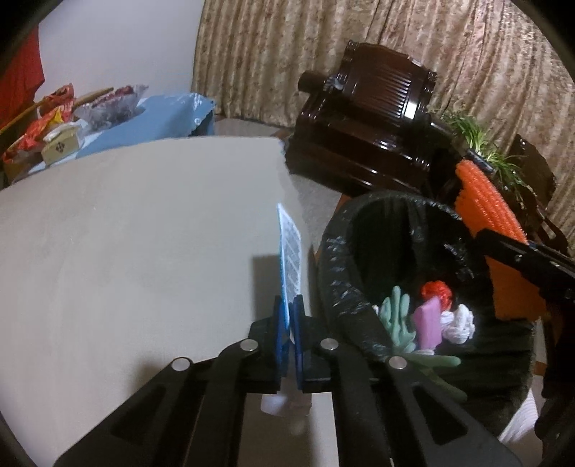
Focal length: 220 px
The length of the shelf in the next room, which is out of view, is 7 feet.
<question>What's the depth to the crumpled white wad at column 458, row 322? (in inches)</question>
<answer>~9.5 inches</answer>
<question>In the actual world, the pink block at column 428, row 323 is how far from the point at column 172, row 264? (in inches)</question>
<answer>~12.3 inches</answer>
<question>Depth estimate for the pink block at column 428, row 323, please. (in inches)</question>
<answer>~9.4 inches</answer>
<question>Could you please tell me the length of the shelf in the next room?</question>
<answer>The shelf in the next room is 7 feet long.</answer>
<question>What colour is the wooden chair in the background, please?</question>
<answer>Dark brown</answer>
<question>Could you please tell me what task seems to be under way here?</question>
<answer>Items seem to be being moved into or out of a black bin.</answer>
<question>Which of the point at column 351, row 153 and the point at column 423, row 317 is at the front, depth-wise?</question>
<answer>The point at column 423, row 317</answer>
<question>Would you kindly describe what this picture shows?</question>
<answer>A pale tabletop with a dark gripper in front of it, a black bin holding colourful items on the right, an orange mesh-like item held above the bin, and a wooden chair and patterned curtains behind.</answer>
